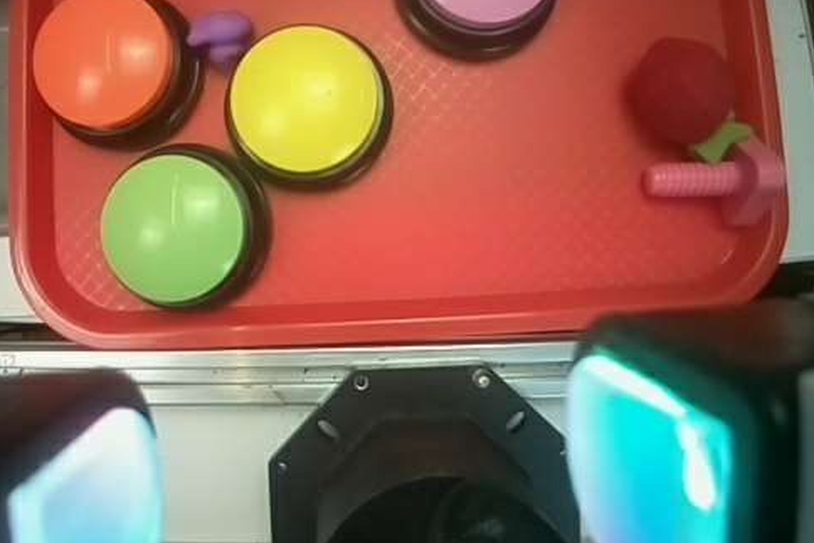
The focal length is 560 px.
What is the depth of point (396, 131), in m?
0.312
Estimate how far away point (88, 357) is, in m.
0.313
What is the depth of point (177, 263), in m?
0.279
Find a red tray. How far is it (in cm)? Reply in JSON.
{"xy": [502, 217], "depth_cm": 30.8}
